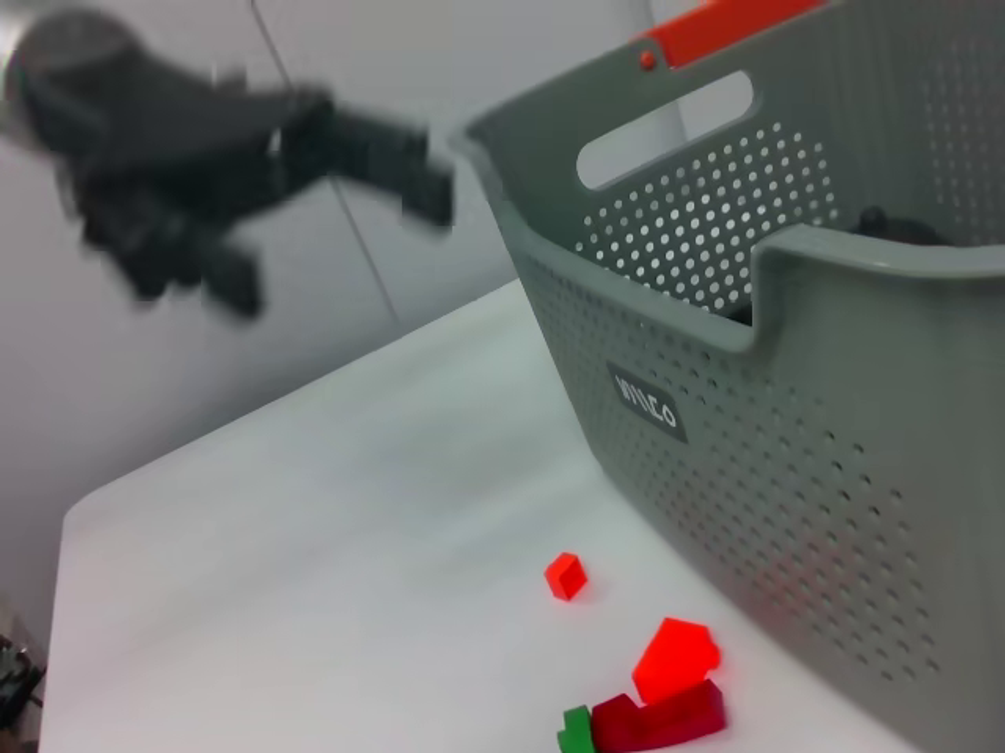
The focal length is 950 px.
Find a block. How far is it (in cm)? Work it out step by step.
Position in the image: (682, 654)
Edge pixels: (633, 675), (710, 637)
Size in pixels = sqrt((710 - 633)^2 + (675 - 637)^2) = 86 px
Actual size: about 3.2 cm
Depth = focal length * actual size / size in pixels = 950 * 3.2 / 86 = 35.3 cm
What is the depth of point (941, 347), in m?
0.183
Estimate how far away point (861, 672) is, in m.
0.297
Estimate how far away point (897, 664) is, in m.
0.271
